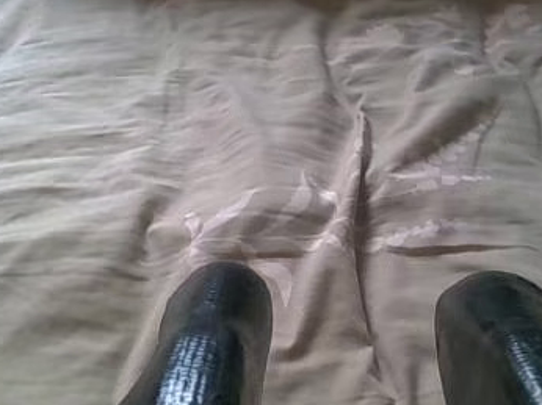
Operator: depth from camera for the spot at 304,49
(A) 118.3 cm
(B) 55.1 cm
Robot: B
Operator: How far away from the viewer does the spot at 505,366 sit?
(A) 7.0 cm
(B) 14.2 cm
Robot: A
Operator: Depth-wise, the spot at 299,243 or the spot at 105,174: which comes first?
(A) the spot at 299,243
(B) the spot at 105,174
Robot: A
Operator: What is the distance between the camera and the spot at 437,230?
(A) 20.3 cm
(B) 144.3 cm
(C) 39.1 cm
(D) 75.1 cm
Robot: C
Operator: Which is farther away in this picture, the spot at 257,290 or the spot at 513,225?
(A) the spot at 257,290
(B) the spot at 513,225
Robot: B
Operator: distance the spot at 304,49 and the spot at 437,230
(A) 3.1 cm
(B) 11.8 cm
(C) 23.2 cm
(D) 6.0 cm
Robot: C
